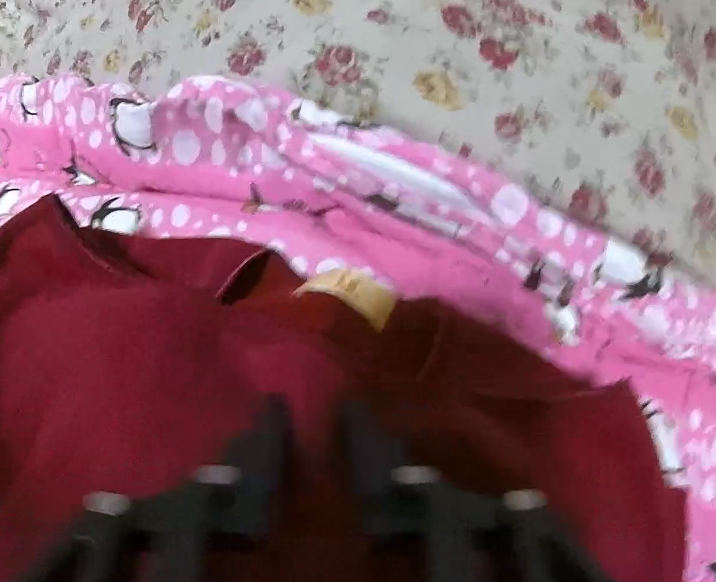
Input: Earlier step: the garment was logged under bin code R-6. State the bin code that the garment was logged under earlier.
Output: The garment was logged under bin code R-6.
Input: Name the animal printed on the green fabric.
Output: The fabric is pink; it shows penguins.
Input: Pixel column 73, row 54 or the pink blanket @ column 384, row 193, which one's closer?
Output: The pink blanket @ column 384, row 193.
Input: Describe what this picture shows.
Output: A dark red piece of fabric with a small tan tag lies on pink penguin-print fabric over a floral surface, with blurry dark gripper parts in the foreground.
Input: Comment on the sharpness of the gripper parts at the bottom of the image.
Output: The gripper parts are noticeably blurry and out of focus.
